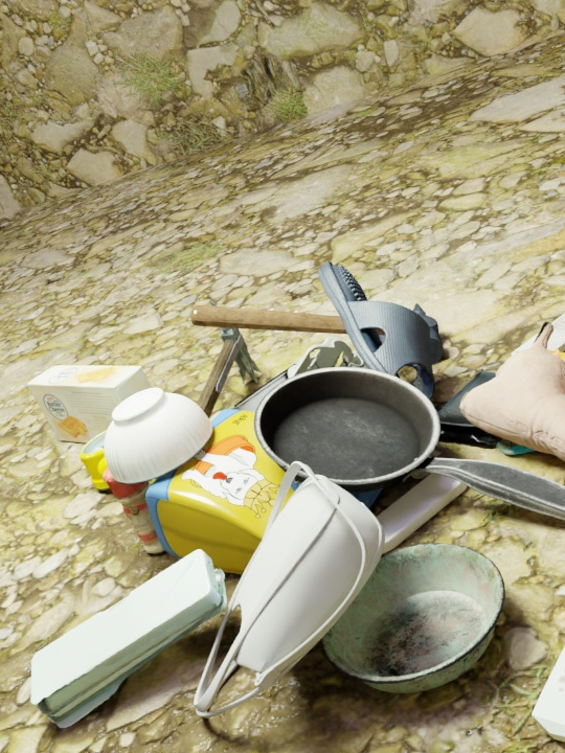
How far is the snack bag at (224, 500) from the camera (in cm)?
99.4
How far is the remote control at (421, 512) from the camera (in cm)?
95.0
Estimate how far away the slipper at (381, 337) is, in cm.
112.7
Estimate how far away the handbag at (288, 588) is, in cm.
79.6
